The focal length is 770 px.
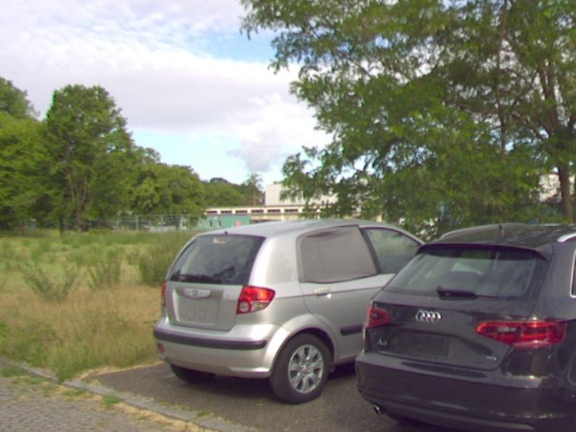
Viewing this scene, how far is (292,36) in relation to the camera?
11.4 m

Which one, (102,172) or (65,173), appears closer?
(102,172)

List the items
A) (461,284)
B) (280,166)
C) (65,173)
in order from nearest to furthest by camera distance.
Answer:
(461,284), (280,166), (65,173)

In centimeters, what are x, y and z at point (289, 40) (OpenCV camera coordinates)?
(5, -251, 1152)

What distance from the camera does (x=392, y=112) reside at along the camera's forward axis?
32.9ft

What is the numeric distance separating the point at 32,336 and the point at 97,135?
172ft

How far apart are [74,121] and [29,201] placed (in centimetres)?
626

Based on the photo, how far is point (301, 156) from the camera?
1202 centimetres

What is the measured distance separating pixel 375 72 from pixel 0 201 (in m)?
59.4

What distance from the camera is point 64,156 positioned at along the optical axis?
2399 inches

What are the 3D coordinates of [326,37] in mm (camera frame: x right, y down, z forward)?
(544, -2365, 10586)

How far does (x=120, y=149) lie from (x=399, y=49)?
52935 millimetres

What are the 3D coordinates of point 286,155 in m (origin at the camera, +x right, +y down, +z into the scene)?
(0.03, -0.89, 11.91)

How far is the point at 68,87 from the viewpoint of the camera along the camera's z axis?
2387 inches

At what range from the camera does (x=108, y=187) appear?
5884 cm

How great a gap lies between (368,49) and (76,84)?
179 feet

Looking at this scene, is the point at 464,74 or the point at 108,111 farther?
the point at 108,111

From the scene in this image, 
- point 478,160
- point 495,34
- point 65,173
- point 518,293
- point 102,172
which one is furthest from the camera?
point 65,173

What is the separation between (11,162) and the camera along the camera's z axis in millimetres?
64087

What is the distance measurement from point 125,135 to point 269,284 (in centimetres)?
5653

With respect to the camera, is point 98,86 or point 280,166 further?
point 98,86

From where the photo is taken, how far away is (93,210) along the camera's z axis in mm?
60359

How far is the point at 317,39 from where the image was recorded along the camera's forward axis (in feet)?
35.1
